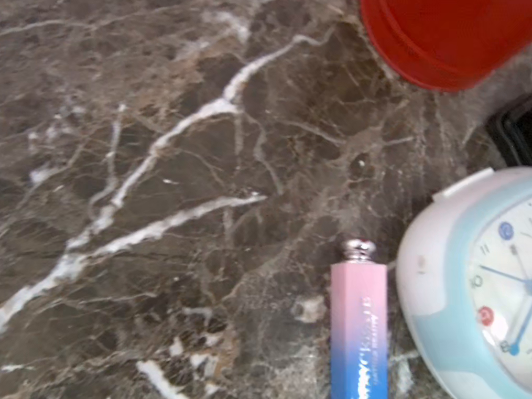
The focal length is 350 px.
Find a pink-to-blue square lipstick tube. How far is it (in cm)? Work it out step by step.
Position in the image: (358, 343)
Endpoints: (330, 340), (387, 340)
Size in the image = 387 - 330 = 57 px
Actual size ~ 2.4 cm
Distance = focal length * actual size / size in the image = 350 * 2.4 / 57 = 14.7 cm
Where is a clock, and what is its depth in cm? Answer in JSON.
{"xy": [519, 294], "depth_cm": 15.5}
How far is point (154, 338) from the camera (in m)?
0.16
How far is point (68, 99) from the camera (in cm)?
16.5
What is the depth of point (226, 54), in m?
0.18
